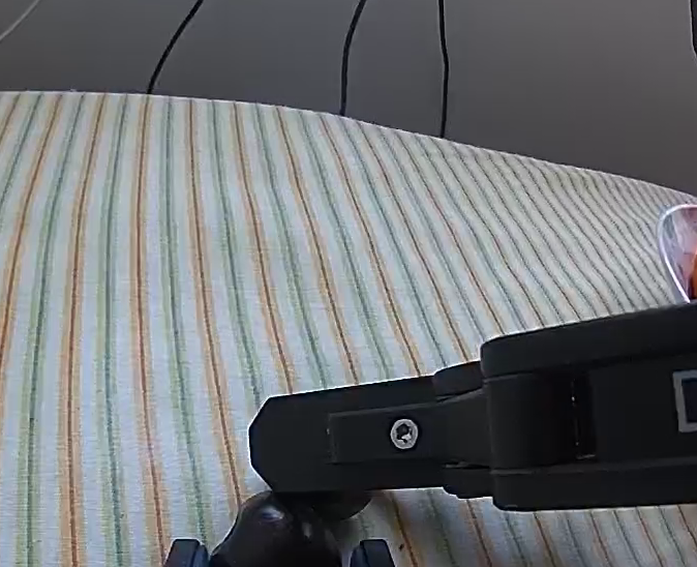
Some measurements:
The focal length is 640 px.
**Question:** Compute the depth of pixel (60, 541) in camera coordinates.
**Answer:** 11.0 cm

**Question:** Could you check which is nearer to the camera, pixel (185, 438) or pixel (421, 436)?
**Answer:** pixel (421, 436)

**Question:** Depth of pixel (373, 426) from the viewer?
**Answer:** 11.1 cm

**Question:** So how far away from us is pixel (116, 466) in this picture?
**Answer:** 12.8 cm

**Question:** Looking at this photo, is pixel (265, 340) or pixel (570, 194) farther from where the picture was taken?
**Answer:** pixel (570, 194)

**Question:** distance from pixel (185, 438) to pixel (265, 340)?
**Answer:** 4.0 cm

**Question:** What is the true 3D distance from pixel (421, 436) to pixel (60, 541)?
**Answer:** 7.5 cm

